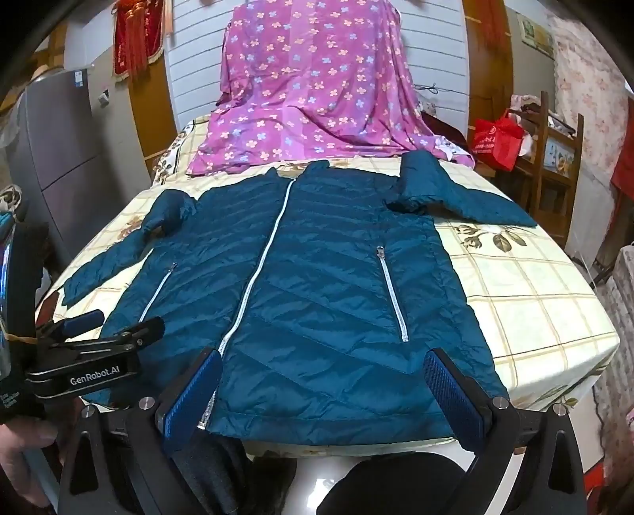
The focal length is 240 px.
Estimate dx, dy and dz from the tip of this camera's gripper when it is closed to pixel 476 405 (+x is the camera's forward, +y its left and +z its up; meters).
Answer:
(-0.067, -0.052, -0.006)

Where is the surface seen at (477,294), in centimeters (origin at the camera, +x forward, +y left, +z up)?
(29.4, -22.4, -2.0)

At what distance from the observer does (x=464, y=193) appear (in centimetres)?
45.4

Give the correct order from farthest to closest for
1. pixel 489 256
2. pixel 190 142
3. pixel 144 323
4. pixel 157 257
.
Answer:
pixel 190 142, pixel 157 257, pixel 489 256, pixel 144 323

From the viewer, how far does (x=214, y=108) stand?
105.9 cm

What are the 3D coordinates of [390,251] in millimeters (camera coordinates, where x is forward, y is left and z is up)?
(353, -106, 44)

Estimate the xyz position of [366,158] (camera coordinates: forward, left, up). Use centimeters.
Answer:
(84.5, -18.3, 47.1)

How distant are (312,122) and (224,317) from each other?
109.6 centimetres

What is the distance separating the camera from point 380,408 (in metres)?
0.176

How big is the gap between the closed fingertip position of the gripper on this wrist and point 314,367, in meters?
0.092

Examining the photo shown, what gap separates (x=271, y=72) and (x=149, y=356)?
1.292m

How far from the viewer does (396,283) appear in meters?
0.305

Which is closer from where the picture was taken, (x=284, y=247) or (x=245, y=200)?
(x=284, y=247)

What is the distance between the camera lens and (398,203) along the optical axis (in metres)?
0.441

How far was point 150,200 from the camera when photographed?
0.727 m

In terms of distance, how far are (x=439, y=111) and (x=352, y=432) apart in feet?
5.035

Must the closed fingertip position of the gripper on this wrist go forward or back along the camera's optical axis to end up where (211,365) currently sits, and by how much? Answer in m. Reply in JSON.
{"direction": "back", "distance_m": 0.034}

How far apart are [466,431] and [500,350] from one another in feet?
0.767

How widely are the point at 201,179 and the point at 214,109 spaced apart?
64.5 centimetres

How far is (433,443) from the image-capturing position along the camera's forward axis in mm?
160

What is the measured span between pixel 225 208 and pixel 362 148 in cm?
78.6

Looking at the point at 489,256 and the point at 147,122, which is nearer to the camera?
the point at 489,256

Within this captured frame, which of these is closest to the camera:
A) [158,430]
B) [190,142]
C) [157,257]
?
[158,430]

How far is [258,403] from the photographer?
182 mm

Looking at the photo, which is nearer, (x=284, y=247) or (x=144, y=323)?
(x=144, y=323)

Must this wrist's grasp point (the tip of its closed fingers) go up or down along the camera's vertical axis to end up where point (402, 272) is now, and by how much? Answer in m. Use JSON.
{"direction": "up", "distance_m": 0.047}

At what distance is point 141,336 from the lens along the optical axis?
0.138 metres
